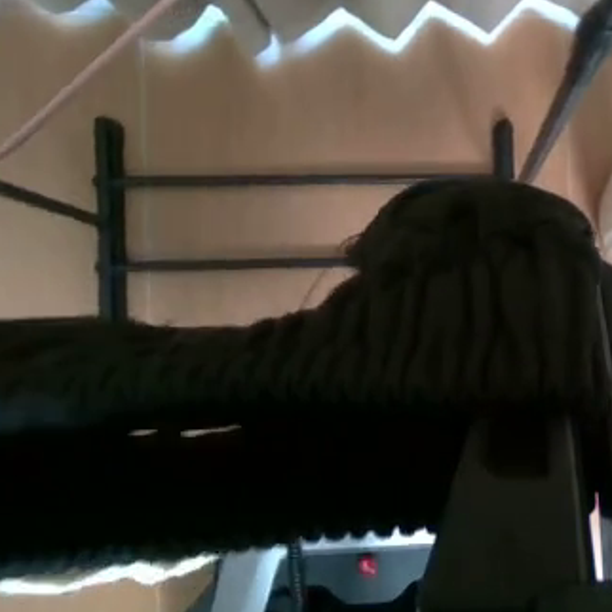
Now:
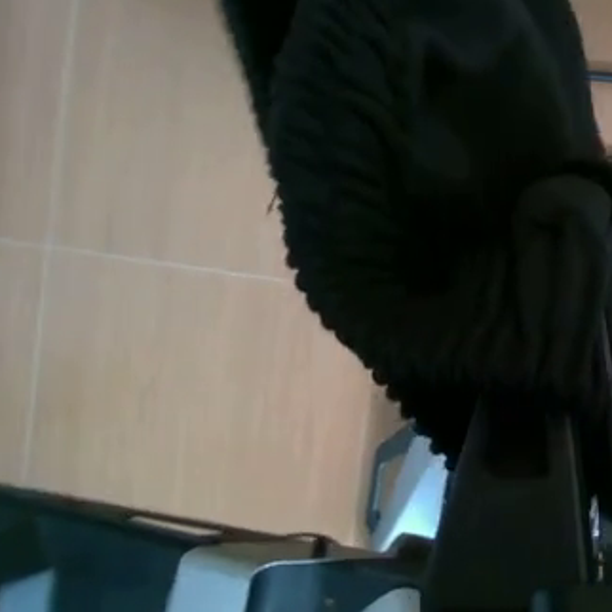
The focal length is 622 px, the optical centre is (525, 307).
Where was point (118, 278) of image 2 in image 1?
out of view
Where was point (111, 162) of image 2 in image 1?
out of view
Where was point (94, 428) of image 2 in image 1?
out of view
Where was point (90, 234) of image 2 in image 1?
out of view
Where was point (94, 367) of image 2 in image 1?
out of view
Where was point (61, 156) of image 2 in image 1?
out of view
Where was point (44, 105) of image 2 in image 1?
out of view
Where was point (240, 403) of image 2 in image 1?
out of view
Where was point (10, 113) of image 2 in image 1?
out of view
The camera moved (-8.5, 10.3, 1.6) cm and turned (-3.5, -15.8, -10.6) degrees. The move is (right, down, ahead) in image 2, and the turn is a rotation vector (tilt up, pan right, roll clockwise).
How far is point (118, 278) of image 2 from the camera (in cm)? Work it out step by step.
In image 1: out of view, so can't triangulate
Depth ≈ 141.5 cm
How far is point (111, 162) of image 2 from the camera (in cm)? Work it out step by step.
In image 1: out of view, so can't triangulate
Depth ≈ 141.5 cm
